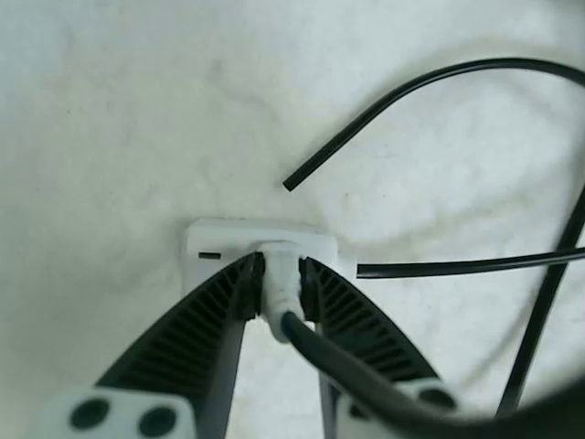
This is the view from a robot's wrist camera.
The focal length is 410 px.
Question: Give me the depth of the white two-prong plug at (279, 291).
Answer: 12.1cm or so.

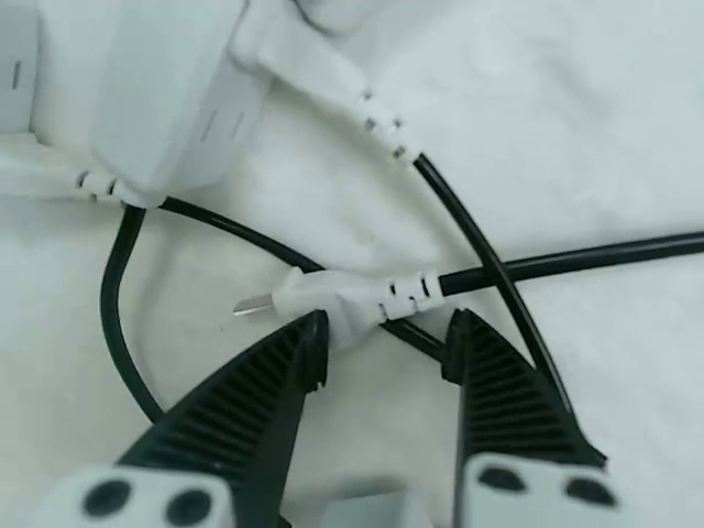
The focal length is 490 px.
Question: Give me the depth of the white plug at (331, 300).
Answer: 13.0cm or so.

